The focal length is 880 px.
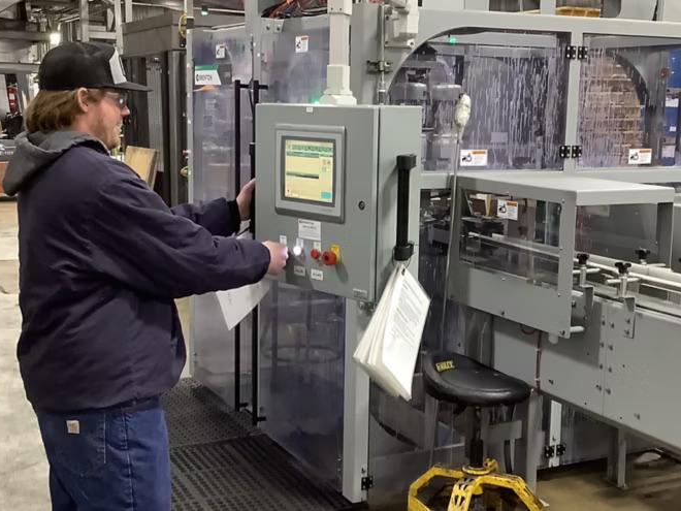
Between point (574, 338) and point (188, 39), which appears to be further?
point (188, 39)

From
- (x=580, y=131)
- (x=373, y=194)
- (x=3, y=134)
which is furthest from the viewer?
(x=3, y=134)

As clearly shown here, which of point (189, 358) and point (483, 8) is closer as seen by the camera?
point (483, 8)

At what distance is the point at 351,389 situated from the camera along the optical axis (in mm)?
2979

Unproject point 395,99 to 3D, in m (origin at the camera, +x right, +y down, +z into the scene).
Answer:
(0.19, -0.54, 3.01)

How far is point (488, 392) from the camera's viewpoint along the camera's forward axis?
8.54 feet

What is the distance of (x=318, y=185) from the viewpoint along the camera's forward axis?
7.96ft

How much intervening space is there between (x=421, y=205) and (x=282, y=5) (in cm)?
95

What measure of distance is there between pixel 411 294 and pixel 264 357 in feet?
4.86

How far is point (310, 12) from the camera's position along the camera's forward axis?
3275mm

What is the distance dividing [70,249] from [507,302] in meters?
1.41

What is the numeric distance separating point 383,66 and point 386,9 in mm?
180

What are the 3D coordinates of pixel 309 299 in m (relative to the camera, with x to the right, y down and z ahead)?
(-0.12, 0.17, 3.39)

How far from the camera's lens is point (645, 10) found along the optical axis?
3736 mm

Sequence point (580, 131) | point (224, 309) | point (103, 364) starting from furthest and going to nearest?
point (580, 131) > point (224, 309) > point (103, 364)

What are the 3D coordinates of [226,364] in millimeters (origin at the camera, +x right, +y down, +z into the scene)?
(-533, 512, 4093)

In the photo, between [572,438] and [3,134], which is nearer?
[572,438]

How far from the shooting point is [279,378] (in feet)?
11.8

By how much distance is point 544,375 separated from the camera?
2.79 metres

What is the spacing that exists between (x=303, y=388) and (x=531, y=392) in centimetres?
100

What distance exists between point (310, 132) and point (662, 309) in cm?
107

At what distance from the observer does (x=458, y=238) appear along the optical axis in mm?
2989

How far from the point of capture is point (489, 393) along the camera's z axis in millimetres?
2600
